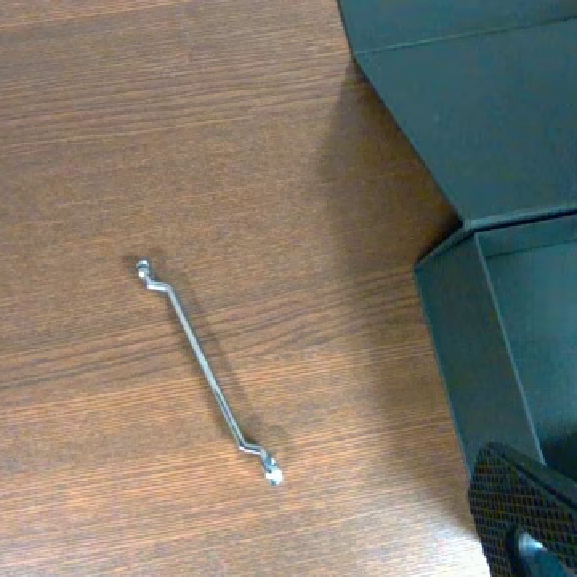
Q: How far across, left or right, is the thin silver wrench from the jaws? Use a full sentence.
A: The horizontal offset in the image from the tool tip to the thin silver wrench is 1.0 inches to the right.
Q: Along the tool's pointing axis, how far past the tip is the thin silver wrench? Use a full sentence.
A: Projected onto the approach axis, the distance from the fingertips to the thin silver wrench comes to 6.4 inches.
